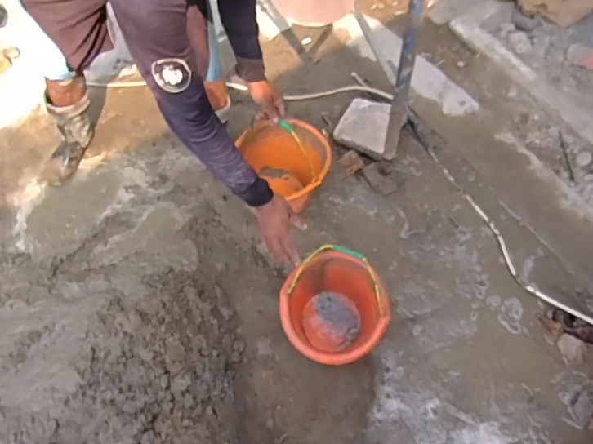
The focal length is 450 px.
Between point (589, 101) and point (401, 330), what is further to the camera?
point (589, 101)

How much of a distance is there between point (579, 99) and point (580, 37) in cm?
29.6

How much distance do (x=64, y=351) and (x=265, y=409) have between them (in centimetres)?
58.0

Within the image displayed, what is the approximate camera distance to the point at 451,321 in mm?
1358

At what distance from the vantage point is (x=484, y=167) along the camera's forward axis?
5.180ft

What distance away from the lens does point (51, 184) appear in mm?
1584

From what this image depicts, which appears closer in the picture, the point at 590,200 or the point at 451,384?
the point at 451,384

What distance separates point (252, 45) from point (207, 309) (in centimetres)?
72.6

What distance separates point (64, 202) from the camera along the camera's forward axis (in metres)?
1.558

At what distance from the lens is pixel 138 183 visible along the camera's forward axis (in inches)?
62.65

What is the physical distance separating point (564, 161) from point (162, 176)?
1421 millimetres

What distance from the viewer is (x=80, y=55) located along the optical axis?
1195mm

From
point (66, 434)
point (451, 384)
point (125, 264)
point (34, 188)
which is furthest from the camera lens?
point (34, 188)

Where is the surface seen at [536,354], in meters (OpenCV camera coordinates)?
(0.686, 0.380, 1.300)

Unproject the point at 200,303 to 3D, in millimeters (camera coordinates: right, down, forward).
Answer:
(-276, 234, 1307)

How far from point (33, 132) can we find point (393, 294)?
143.0cm

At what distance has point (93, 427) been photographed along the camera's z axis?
43.83 inches

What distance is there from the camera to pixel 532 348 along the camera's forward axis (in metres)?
1.309

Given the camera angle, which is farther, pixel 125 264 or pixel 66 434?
pixel 125 264

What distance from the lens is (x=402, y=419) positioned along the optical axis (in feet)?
4.032

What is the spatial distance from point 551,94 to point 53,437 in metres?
1.944

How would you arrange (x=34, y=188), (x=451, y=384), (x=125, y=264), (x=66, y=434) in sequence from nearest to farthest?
(x=66, y=434) < (x=451, y=384) < (x=125, y=264) < (x=34, y=188)

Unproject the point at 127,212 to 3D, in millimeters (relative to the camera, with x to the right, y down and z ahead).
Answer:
(-575, -32, 1542)
